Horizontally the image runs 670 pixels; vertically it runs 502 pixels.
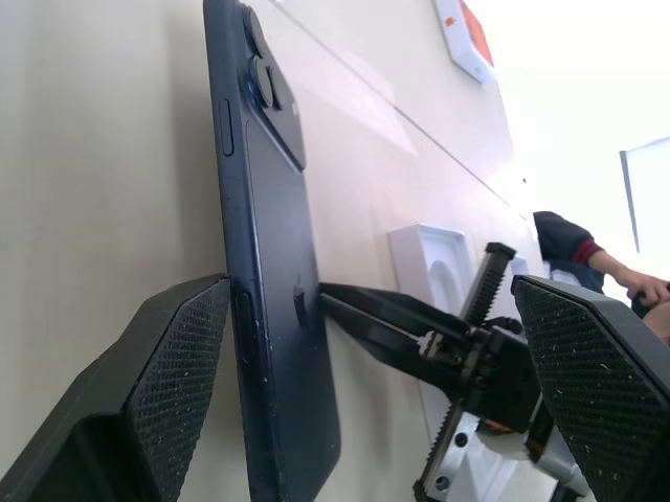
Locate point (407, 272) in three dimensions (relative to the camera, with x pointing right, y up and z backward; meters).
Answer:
(0.047, -0.013, -0.268)

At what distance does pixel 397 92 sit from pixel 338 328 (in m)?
0.24

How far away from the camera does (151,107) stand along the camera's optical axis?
0.468ft

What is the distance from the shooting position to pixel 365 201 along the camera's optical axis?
26.0 centimetres

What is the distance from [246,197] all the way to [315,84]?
0.16 meters

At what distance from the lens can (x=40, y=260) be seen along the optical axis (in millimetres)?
105

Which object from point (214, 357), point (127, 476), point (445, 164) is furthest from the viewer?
point (445, 164)

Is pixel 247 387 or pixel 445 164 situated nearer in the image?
pixel 247 387

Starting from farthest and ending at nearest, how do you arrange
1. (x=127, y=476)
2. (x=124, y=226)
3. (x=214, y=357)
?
(x=124, y=226), (x=214, y=357), (x=127, y=476)

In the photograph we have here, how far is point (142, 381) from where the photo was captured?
60 millimetres

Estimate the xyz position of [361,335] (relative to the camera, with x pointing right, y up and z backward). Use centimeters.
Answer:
(1.1, -3.6, -17.7)

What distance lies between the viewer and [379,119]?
1.013 ft

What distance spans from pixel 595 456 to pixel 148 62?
17.1 centimetres

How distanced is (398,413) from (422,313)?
0.08 metres

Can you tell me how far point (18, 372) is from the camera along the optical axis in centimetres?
9.6

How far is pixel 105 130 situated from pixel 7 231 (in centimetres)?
4.3

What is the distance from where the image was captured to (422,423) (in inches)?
9.75

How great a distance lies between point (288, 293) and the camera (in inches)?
4.92

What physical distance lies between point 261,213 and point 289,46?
0.16 meters

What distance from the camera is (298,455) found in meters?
0.11

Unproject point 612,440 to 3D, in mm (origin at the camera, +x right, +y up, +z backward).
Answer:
(44, -30, -65)

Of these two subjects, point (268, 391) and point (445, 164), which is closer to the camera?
point (268, 391)

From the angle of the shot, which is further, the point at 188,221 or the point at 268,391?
the point at 188,221
